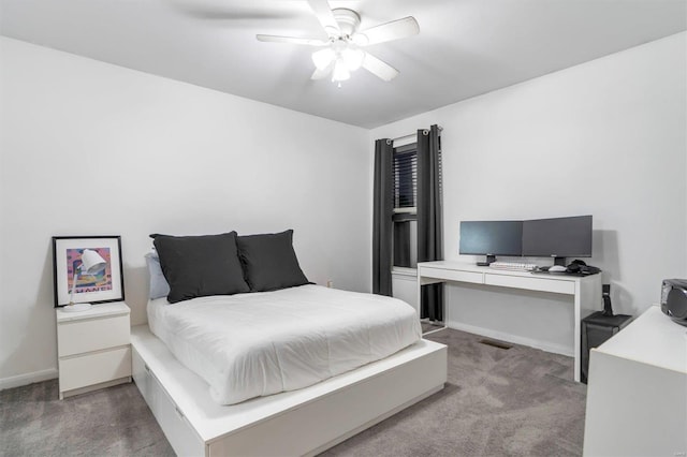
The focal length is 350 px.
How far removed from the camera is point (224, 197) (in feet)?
11.1

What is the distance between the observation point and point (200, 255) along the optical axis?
267 cm

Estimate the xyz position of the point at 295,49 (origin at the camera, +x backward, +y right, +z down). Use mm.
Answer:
(-2564, -354, -1323)

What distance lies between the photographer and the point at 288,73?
116 inches

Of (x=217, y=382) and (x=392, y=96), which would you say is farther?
(x=392, y=96)

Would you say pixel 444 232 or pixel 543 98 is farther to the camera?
pixel 444 232

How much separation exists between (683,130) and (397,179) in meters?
2.62

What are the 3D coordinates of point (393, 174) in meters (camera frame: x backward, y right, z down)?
(-4.39, 0.63, -0.69)

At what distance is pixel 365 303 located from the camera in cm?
227

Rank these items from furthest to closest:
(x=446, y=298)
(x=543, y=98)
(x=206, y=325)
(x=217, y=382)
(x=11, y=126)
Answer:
(x=446, y=298)
(x=543, y=98)
(x=11, y=126)
(x=206, y=325)
(x=217, y=382)

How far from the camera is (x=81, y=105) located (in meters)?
2.65

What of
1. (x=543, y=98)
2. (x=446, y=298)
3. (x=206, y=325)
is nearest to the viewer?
(x=206, y=325)

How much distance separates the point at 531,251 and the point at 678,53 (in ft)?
5.48

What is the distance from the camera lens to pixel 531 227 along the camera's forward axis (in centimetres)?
298

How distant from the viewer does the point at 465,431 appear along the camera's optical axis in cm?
179

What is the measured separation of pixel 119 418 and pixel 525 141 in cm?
368

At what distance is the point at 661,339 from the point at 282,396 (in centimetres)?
155

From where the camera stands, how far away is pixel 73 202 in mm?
2602

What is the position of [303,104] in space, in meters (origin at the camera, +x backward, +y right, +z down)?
(-3.72, -0.43, -1.33)

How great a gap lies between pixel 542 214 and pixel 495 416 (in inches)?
73.7

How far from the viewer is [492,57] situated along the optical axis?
2.70m

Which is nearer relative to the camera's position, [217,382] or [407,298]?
[217,382]

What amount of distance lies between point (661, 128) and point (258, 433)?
320 cm
